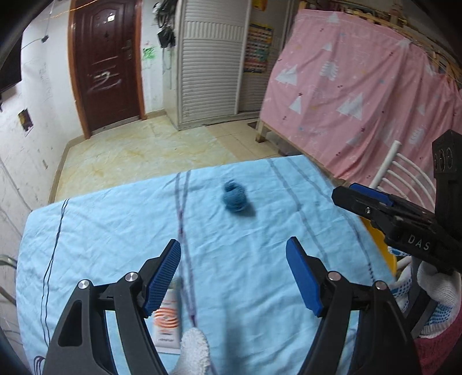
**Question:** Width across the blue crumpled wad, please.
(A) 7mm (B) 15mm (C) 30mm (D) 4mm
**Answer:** C

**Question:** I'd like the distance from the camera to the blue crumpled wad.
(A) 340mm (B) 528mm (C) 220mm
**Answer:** C

